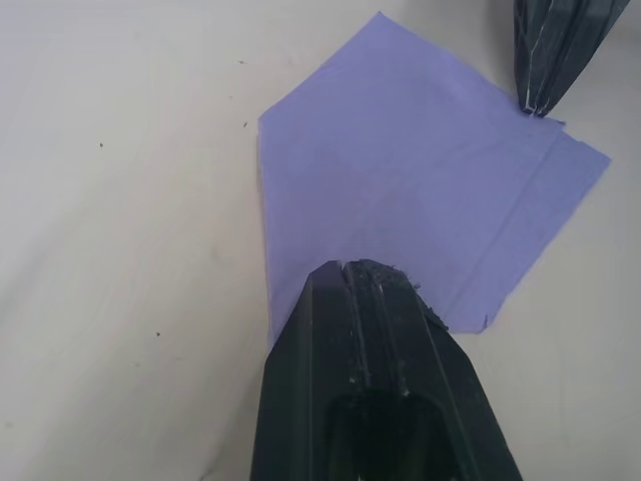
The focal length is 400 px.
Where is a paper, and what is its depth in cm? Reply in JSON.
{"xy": [402, 162], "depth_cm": 12.2}
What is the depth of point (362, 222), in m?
0.11
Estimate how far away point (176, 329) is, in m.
0.10
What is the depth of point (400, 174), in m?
0.12
